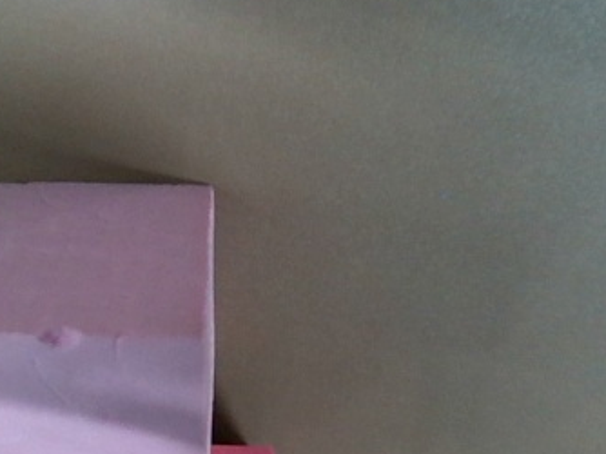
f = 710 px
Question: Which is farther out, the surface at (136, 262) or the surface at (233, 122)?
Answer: surface at (233, 122)

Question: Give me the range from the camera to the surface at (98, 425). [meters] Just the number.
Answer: 0.140

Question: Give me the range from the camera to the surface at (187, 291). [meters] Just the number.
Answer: 0.142

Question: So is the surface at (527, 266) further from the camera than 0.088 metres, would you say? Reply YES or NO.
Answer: YES

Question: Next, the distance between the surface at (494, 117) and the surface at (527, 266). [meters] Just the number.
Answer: 0.048

